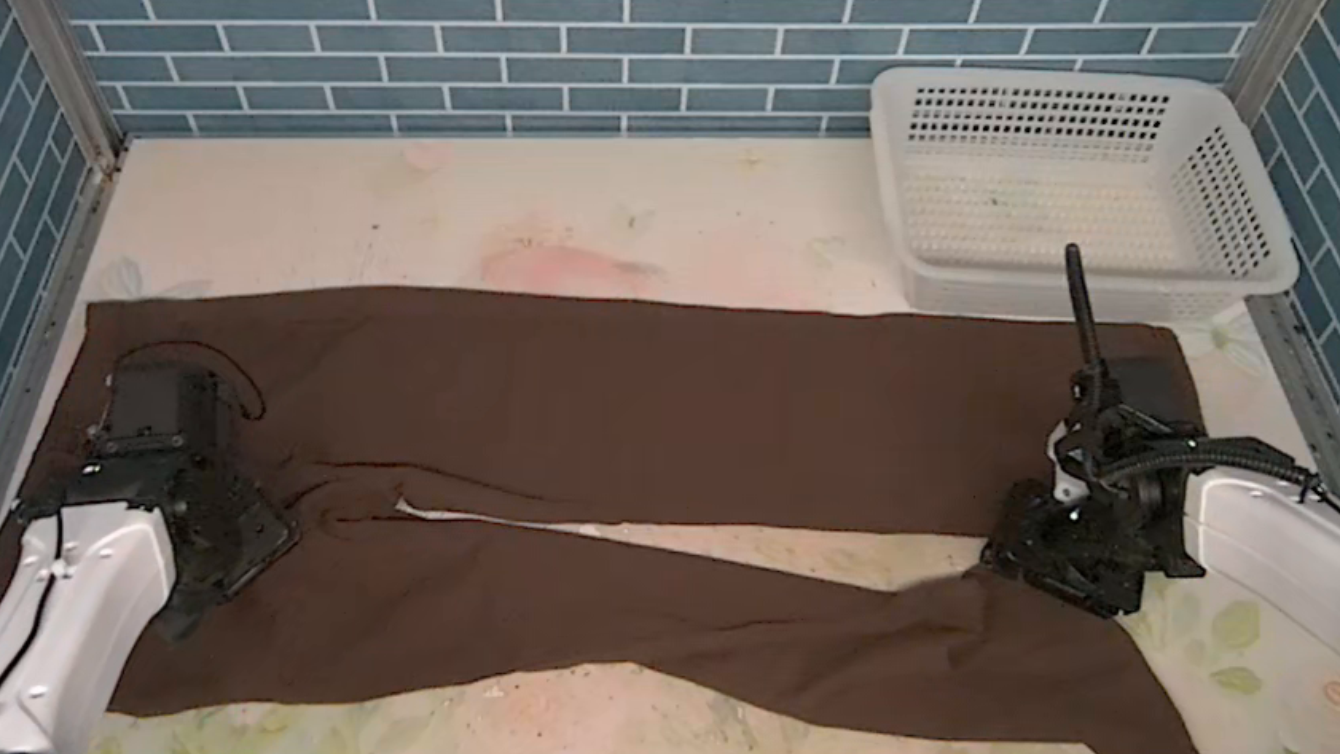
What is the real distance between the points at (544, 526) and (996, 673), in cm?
36.0
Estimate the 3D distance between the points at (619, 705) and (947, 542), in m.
0.29
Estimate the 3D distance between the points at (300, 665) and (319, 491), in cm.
12.9
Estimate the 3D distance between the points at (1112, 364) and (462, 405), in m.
0.53
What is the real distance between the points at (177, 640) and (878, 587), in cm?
51.8
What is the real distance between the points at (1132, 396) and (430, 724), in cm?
54.1
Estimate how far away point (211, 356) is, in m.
0.77
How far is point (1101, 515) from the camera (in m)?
0.76
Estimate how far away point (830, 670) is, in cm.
86.8
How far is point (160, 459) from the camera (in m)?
0.64
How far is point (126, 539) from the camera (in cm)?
57.5
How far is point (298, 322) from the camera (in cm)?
108.1
